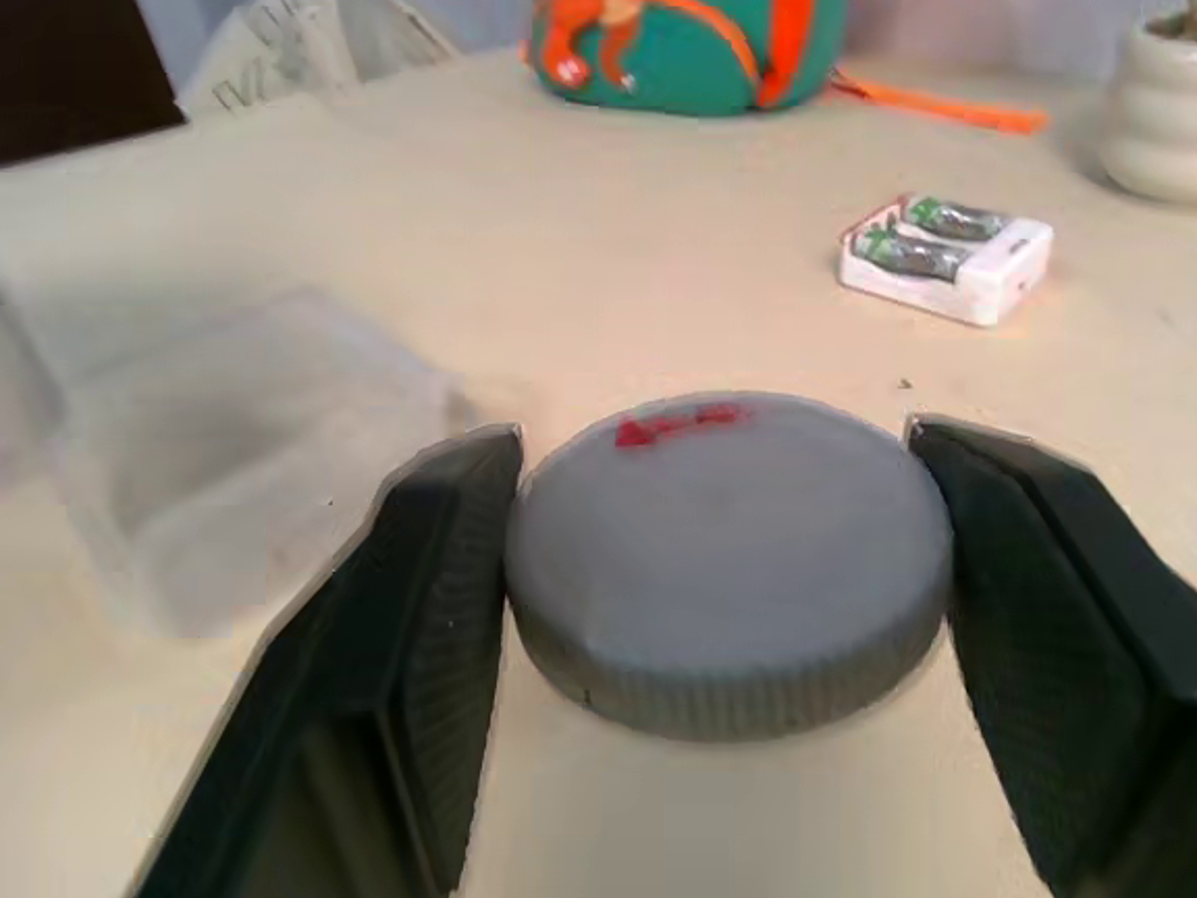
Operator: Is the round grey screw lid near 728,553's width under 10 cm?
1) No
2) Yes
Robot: 2)
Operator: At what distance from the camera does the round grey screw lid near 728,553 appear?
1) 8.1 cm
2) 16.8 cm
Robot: 1)
